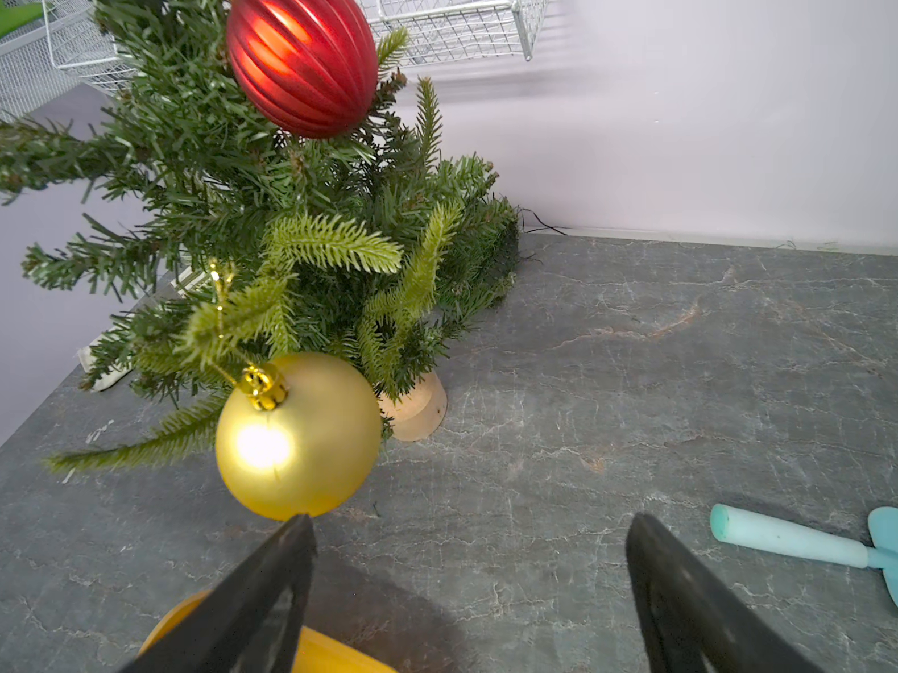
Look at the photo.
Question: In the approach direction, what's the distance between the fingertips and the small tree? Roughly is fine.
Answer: 10 centimeters from the fingertips.

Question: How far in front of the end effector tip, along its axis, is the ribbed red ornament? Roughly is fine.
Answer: The ribbed red ornament is 10 centimeters ahead.

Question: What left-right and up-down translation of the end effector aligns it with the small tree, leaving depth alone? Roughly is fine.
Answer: Go 5 centimeters to the left and 4 centimeters up.

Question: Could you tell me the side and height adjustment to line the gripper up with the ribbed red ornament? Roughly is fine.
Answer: Shift 6 centimeters to the left and 11 centimeters up.

